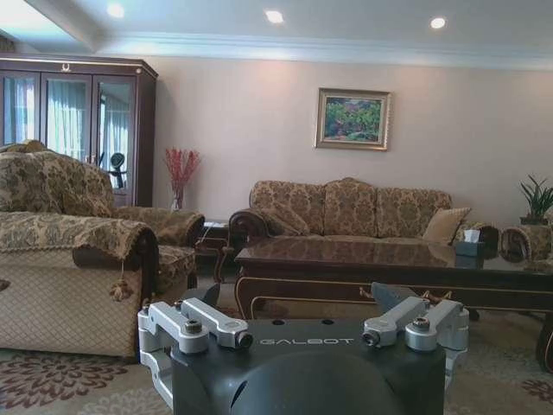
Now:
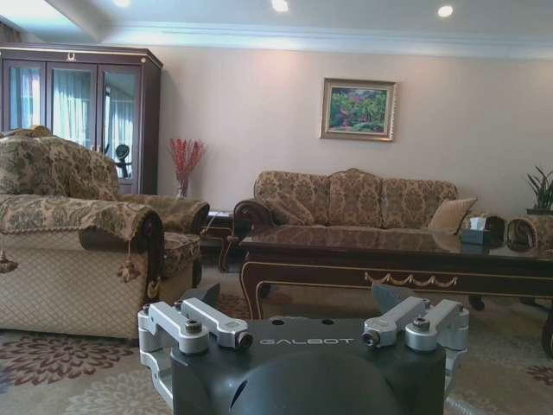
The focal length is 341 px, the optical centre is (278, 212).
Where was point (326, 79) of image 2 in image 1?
[320, 89]
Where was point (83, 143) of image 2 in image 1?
[78, 154]
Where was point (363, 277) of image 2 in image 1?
[358, 291]
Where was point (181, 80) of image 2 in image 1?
[176, 90]
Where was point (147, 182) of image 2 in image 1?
[142, 192]
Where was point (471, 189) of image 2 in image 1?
[465, 198]
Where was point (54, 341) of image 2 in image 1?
[47, 359]
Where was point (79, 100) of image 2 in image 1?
[73, 110]
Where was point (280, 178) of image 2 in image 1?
[275, 188]
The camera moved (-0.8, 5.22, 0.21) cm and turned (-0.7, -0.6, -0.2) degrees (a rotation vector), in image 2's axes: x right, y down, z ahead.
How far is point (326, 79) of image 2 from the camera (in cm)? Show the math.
In image 1: (320, 89)
Lens distortion: small
Without the rotation = (320, 89) rotated by (0.7, 0.6, 0.2) degrees = (324, 84)
Disparity in y = 84 - 79 = 5 px, too small to triangulate
Depth ≈ 361.3 cm
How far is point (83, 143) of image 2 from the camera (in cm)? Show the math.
In image 1: (78, 154)
Lens distortion: small
Without the rotation = (78, 154) rotated by (0.7, 0.6, 0.2) degrees = (83, 149)
Disparity in y = 149 - 143 = 6 px, too small to triangulate
Depth ≈ 337.2 cm
